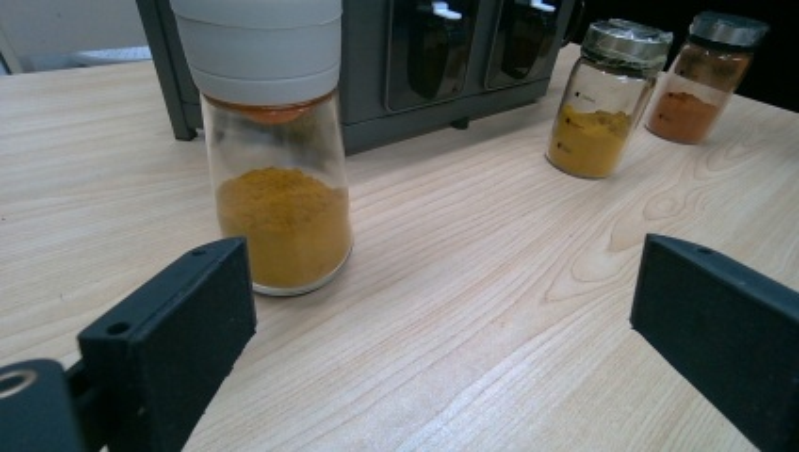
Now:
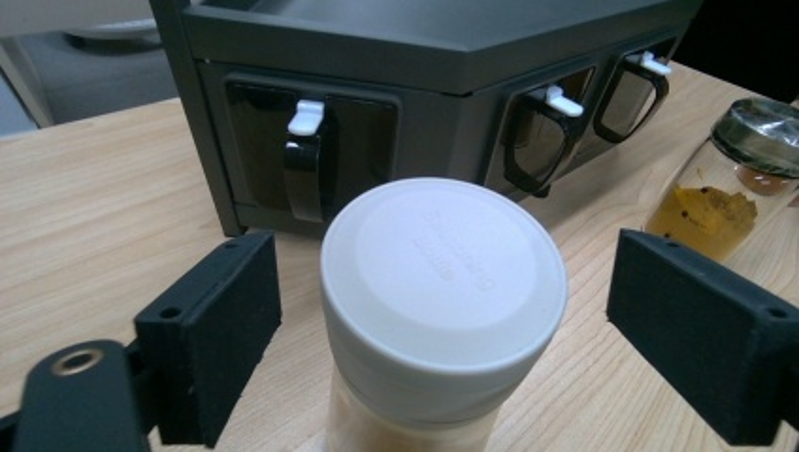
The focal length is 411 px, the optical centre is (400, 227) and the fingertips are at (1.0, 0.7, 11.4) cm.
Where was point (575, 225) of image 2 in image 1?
[486, 146]
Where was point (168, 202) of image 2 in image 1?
[131, 118]
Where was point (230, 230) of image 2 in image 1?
[181, 133]
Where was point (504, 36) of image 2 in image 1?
out of view
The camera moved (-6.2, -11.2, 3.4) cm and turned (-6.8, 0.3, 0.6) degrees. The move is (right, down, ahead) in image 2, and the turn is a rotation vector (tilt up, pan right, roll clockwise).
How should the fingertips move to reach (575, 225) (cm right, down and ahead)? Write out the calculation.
Match in image 1: (486, 146)
Lens distortion: small
Without the rotation = (486, 146) rotated by (6.8, -0.3, -0.6) degrees = (485, 93)
Parallax in y = 93 − 225 = -132 px
Pixels from centre = 93 − 227 = -134 px
Depth = (focal length × move down − pixels from centre × move ahead) ÷ parallax = (411 × (-11.2) − (-134) × 3.4) ÷ (-132) = (-4603.2 − (-455.6)) ÷ (-132) = -4147.6 ÷ (-132) = 31.4 cm
Right of the camera = (x − centre x) × depth ÷ focal length = (575 − 400) × 31.4 ÷ 411 = 13.4 cm
Down from the camera = (y − centre y) × depth ÷ focal length = (225 − 227) × 31.4 ÷ 411 = -0.2 cm
Offset = (right, down, depth) − fingertips = (13.4, -0.2, 31.4) − (1.0, 0.7, 11.4) = (12.4, -0.9, 20.0) cm
Between the fingers? no
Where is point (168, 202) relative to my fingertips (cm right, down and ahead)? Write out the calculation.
Match in image 1: (131, 118)
Lens distortion: small
Without the rotation = (131, 118) rotated by (6.8, -0.3, -0.6) degrees = (116, 66)
Parallax in y = 66 − 202 = -136 px
Pixels from centre = 66 − 227 = -161 px
Depth = (focal length × move down − pixels from centre × move ahead) ÷ parallax = (411 × (-11.2) − (-161) × 3.4) ÷ (-136) = (-4603.2 − (-547.4)) ÷ (-136) = -4055.8 ÷ (-136) = 29.8 cm
Right of the camera = (x − centre x) × depth ÷ focal length = (168 − 400) × 29.8 ÷ 411 = -16.8 cm
Down from the camera = (y − centre y) × depth ÷ focal length = (202 − 227) × 29.8 ÷ 411 = -1.8 cm
Offset = (right, down, depth) − fingertips = (-16.8, -1.8, 29.8) − (1.0, 0.7, 11.4) = (-17.8, -2.5, 18.4) cm
Between the fingers? no
